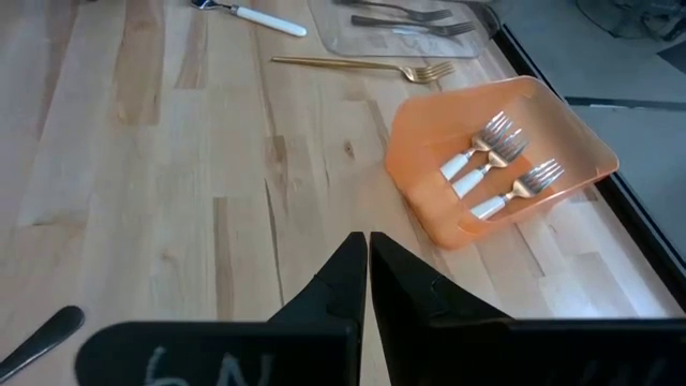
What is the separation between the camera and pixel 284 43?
0.411 meters

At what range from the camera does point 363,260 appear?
0.280 feet

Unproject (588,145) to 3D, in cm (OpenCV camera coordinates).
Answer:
(23.9, -4.2, 33.3)

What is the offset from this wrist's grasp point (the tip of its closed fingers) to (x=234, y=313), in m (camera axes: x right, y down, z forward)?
(-0.084, 0.067, 0.129)

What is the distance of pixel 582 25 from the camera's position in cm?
261.0

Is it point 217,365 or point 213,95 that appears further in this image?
point 213,95

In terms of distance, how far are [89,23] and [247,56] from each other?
0.165 meters

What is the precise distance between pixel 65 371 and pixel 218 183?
0.506ft

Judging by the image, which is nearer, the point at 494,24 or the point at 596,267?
the point at 596,267

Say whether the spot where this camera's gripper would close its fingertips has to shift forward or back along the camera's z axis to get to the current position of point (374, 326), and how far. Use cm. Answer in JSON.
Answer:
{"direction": "forward", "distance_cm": 14.4}

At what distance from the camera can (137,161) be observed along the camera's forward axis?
287 mm

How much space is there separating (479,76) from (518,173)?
159 millimetres

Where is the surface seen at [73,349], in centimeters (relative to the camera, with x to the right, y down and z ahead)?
(-16.2, 9.7, 20.9)

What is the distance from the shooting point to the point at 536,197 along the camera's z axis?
352 millimetres

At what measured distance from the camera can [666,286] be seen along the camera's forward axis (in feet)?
1.079

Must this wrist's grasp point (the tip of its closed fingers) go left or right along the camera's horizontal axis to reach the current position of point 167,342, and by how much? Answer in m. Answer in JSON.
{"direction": "left", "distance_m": 0.028}

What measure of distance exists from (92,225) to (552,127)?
42.5cm

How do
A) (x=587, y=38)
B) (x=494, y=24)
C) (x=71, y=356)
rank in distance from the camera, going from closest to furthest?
(x=71, y=356) → (x=494, y=24) → (x=587, y=38)

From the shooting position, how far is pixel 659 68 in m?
2.456

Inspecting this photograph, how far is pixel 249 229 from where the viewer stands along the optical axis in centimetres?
27.5

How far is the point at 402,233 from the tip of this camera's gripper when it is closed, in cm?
19.8

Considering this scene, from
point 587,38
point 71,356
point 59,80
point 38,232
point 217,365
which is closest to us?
point 217,365

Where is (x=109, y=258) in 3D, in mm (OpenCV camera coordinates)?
(-161, 49, 241)

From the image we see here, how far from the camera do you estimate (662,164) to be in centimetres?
185.5

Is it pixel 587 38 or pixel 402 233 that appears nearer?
pixel 402 233

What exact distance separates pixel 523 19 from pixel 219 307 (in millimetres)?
2934

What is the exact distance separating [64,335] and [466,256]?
29.5 centimetres
